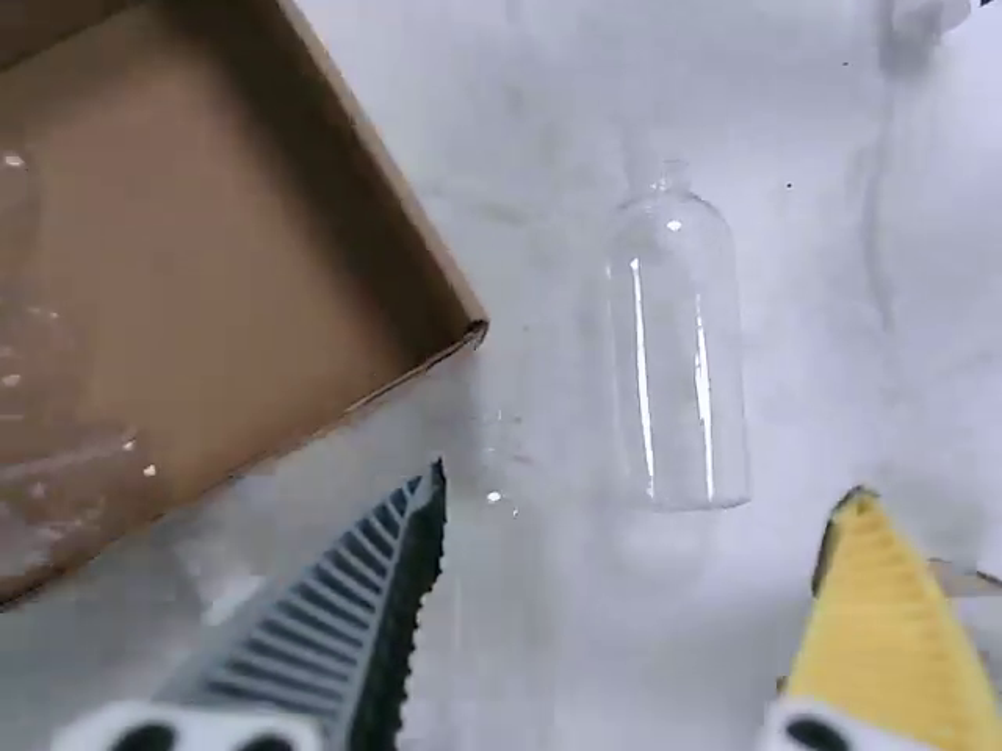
(1) I'm curious how wide the bottle at (669, 280) is. Answer in metres. A rough figure will do.
Solution: 0.05 m
(2) Depth of the cardboard box from the viewer? Answer in metres. A rough figure will do.
Solution: 0.25 m
(3) How long is the bottle at (669, 280) in actual size? Answer in metres. A rough figure will do.
Solution: 0.13 m
